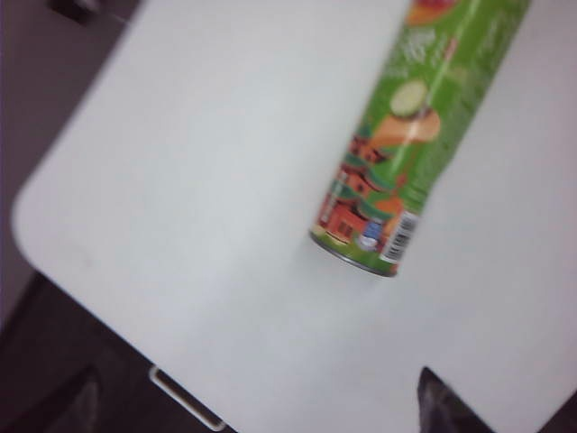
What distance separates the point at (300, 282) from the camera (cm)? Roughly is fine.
34 centimeters
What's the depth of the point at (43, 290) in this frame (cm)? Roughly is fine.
117 centimeters
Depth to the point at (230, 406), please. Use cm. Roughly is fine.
36 centimeters
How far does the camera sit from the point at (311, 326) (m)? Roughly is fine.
0.34 meters
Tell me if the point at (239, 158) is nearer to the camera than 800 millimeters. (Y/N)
Y
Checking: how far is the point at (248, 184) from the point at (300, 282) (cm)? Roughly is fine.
9 centimeters
